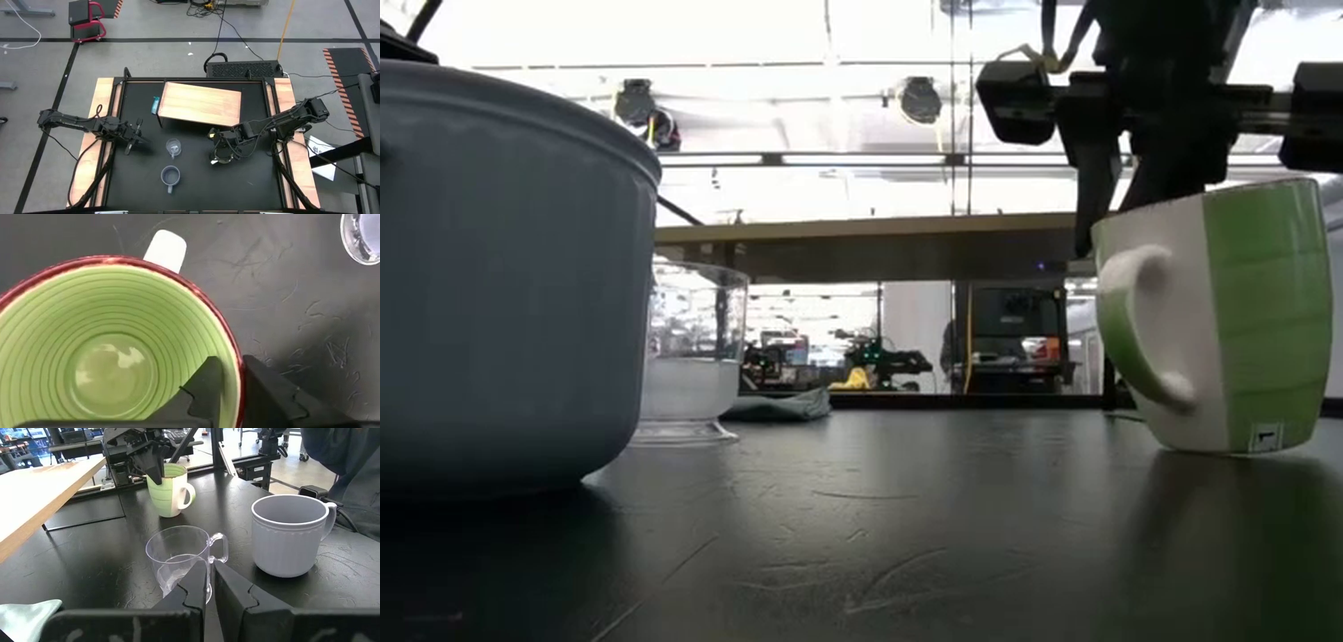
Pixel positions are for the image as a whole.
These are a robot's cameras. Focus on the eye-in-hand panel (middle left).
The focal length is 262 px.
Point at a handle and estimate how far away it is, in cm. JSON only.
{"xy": [166, 250], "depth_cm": 19.1}
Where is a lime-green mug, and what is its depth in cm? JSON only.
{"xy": [100, 361], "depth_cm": 12.9}
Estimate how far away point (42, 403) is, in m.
0.107
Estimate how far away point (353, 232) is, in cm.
23.3
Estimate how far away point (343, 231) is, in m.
0.237
